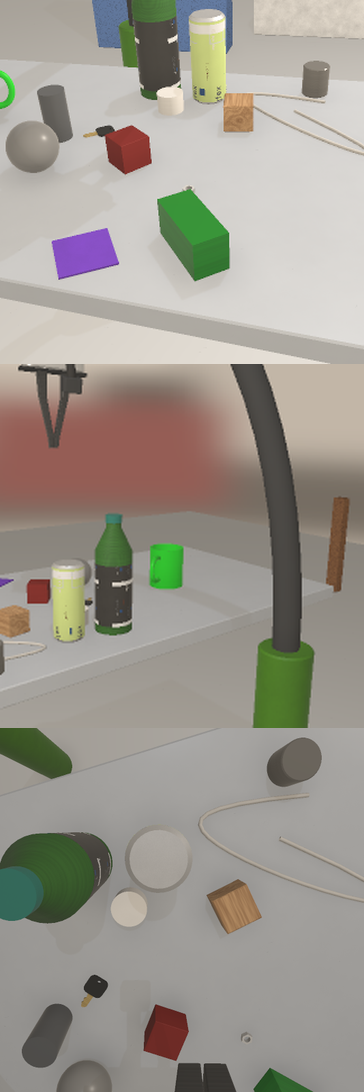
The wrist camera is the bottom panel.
### What's the camera depth reading for the bottle located at [50, 876]?
220 mm

### Less than 230 mm between the lens and the cylinder located at [129, 907]? (Y/N)
N

### Next, the distance between the can located at [158, 858] and the cylinder located at [129, 907].
125 mm

### Is the can located at [158, 858] in excess of 460 mm from the lens? (Y/N)
N

